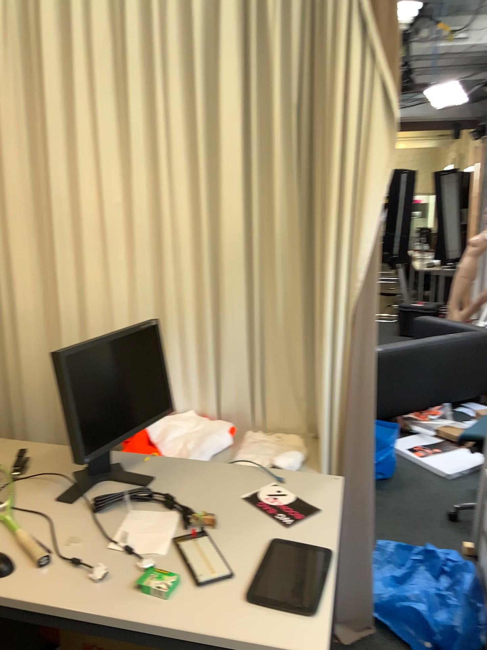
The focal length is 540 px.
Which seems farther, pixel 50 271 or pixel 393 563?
pixel 393 563

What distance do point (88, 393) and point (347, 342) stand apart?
35.2 inches

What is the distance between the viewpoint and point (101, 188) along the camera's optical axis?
84.7 inches

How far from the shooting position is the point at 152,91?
2029mm

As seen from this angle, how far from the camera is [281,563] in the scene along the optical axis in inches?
54.0

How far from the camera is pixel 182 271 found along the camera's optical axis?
7.27 feet

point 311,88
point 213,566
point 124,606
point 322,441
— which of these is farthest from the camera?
point 322,441

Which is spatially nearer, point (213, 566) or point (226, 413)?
point (213, 566)

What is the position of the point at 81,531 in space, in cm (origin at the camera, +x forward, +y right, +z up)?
(153, -46, -60)

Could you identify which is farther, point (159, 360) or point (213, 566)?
point (159, 360)

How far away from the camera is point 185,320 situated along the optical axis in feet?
7.53

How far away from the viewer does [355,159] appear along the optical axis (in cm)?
183

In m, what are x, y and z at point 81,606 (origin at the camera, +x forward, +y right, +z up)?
(1.25, -0.37, -0.67)

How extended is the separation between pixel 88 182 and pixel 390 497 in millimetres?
2401

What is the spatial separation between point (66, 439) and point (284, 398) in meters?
0.91

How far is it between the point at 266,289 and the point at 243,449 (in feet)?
2.15

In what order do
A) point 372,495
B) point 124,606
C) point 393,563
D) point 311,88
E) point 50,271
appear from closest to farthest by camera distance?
point 124,606 < point 311,88 < point 50,271 < point 393,563 < point 372,495

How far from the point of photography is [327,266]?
1.91 meters

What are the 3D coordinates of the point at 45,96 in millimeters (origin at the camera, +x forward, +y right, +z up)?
(2098, -765, 859)

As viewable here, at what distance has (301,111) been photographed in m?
1.93

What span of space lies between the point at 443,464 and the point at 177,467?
204 cm

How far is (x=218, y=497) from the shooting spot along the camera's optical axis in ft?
5.70

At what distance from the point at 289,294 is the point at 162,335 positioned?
59 centimetres
